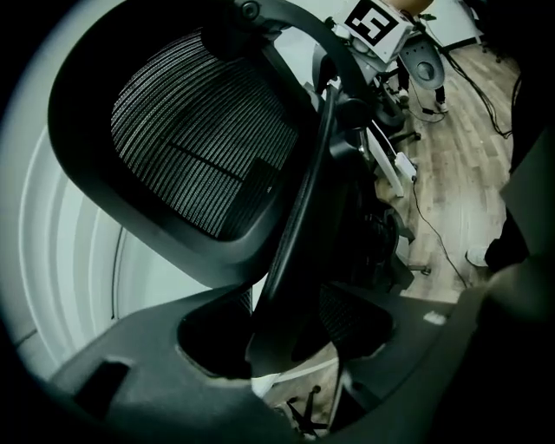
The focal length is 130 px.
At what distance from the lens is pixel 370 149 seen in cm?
60.0

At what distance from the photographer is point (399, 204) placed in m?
0.855

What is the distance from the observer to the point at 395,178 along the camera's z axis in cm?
73.0
